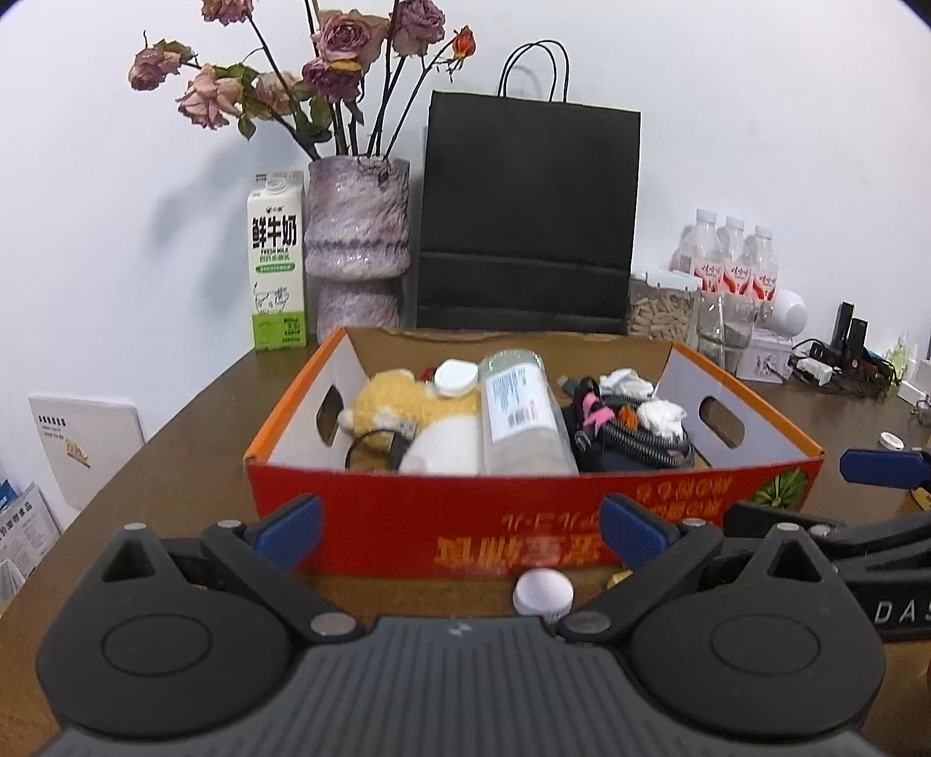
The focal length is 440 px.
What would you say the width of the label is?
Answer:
3.6 cm wide.
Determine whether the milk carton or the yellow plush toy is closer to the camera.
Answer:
It looks like the yellow plush toy is nearer.
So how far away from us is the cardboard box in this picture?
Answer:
Around 18.9 cm.
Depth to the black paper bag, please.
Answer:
Around 47.6 cm.
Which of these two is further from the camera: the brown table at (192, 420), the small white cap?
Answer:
The more distant is the brown table.
